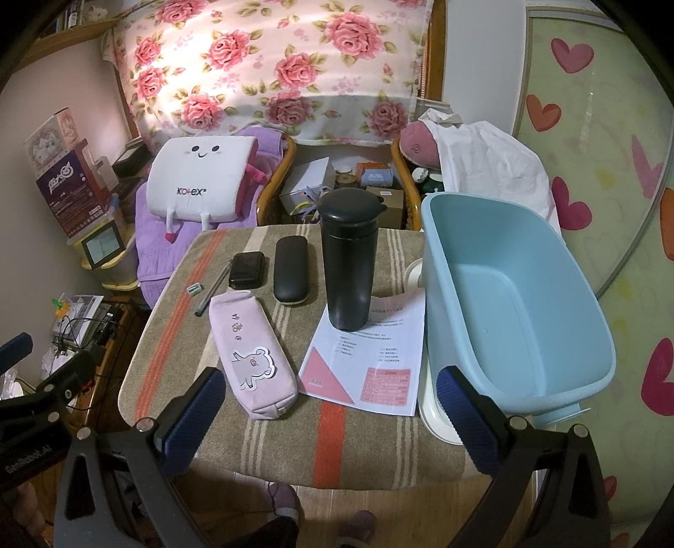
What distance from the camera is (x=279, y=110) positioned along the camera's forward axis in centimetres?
84.8

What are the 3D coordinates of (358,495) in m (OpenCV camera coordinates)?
(0.096, 0.746, 0.735)

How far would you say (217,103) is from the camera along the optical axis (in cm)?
79.8

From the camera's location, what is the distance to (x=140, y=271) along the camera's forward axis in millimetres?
762

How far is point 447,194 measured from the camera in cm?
35.5

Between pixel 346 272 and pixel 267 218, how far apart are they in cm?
54.5

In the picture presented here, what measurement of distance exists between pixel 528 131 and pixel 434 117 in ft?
1.69

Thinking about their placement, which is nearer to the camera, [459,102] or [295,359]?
[295,359]

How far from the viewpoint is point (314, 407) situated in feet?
1.05

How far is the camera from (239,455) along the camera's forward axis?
27.6cm

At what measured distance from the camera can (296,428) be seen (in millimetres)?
302

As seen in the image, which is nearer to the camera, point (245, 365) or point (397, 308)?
point (245, 365)

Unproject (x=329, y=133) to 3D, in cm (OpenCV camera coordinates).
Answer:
(-1.2, -65.2, 92.7)

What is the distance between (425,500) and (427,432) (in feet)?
2.49

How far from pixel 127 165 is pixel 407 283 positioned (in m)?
1.30

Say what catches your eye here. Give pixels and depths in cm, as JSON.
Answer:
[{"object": "leaflet", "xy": [367, 358], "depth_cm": 36.1}, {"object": "black flask", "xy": [348, 261], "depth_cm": 28.6}, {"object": "blue tub", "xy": [518, 304], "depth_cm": 39.7}, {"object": "striped cloth", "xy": [337, 447], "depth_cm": 28.5}]

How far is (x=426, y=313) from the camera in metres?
0.36

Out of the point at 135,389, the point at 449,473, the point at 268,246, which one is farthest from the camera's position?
the point at 268,246
